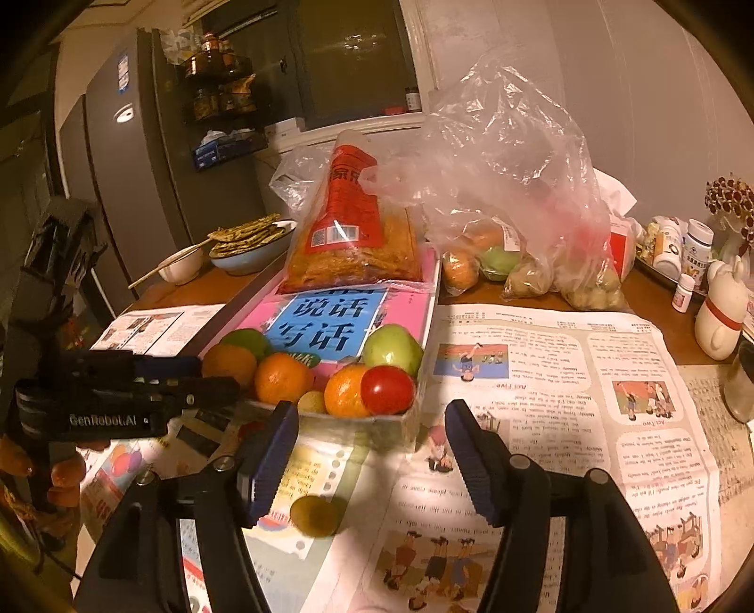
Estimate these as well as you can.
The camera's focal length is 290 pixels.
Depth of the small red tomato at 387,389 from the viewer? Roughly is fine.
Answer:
14 centimetres or so.
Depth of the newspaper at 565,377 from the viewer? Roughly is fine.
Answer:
19 centimetres or so.
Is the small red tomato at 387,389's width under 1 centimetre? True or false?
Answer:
False.
